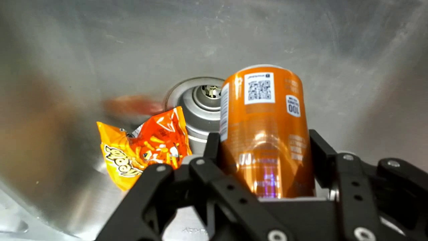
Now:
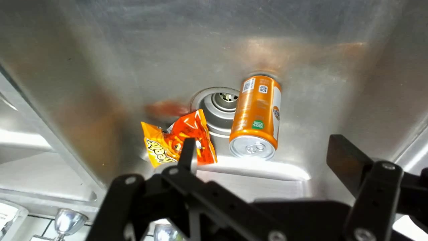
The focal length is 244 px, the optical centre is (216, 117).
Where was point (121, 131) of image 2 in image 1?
[68, 135]
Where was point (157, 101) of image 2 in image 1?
[122, 95]
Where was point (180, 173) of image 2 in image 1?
on the gripper
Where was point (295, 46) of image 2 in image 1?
[316, 23]
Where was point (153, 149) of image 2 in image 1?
[113, 158]
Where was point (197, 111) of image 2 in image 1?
[175, 109]
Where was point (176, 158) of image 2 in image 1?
[144, 170]
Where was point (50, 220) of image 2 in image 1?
out of view
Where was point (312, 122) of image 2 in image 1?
[317, 124]
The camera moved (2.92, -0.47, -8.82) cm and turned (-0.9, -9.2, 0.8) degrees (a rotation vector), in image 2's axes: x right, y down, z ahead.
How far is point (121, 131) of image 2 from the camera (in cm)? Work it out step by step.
In image 1: (68, 135)
Lens distortion: small
Corrected for the turn = (68, 135) rotated by (0.9, 9.2, -0.8) degrees = (118, 132)
Disparity in x = 118 − 121 = -3 px, too small to triangulate
Depth by eye ≈ 41.8 cm
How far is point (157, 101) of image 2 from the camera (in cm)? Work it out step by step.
In image 1: (122, 95)
Lens distortion: small
Corrected for the turn = (122, 95) rotated by (0.9, 9.2, -0.8) degrees = (164, 93)
Disparity in y = 93 − 101 = -8 px, too small to triangulate
Depth by eye ≈ 40.2 cm
